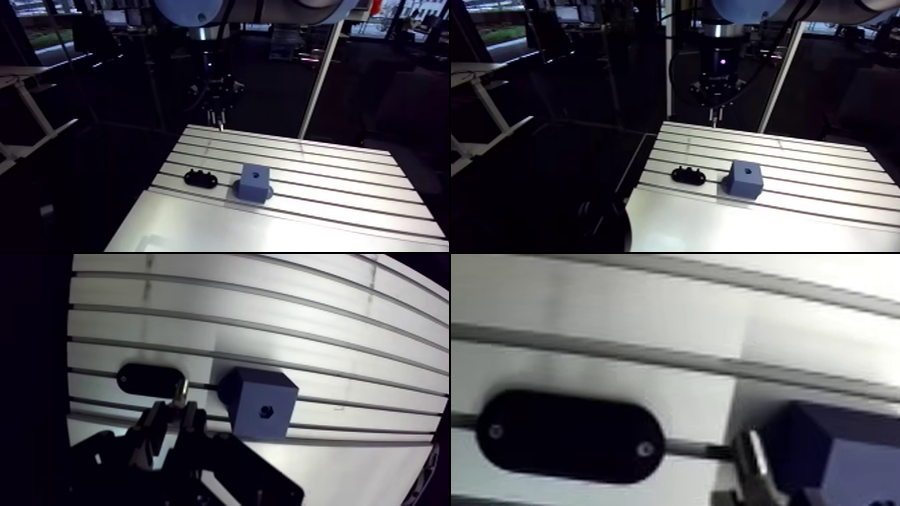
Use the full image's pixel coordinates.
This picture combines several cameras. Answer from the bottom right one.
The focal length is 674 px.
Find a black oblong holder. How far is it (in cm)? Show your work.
Position in the image: (572, 437)
Edge pixels: (474, 425), (665, 448)
Span in pixels = sqrt((665 - 474)^2 + (448 - 425)^2) = 192 px
True span ≈ 10.5 cm
Distance from the camera = focal length * true span / span in pixels = 674 * 10.5 / 192 = 36.9 cm
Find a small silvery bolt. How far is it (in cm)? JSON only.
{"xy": [755, 473], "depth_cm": 18.7}
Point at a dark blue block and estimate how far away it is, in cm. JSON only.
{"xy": [874, 476], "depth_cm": 32.0}
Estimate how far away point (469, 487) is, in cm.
37.8
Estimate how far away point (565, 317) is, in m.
0.350
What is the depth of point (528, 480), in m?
0.379
